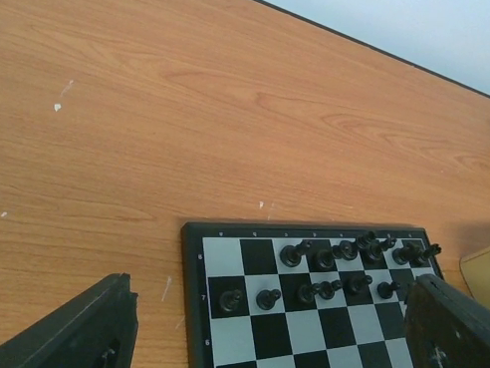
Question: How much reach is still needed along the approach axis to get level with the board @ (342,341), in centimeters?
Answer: 15.9 cm.

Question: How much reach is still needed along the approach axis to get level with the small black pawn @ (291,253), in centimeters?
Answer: 20.3 cm.

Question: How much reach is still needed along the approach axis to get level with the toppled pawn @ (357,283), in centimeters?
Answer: 20.6 cm.

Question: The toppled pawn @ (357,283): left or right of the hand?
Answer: Right.

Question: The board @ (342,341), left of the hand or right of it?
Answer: Right.

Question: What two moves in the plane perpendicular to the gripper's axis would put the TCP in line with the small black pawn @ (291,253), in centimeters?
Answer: Right by 1.8 cm, down by 14.8 cm.

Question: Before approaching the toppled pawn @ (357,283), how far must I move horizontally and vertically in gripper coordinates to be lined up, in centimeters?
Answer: Right by 8.0 cm, down by 18.4 cm.

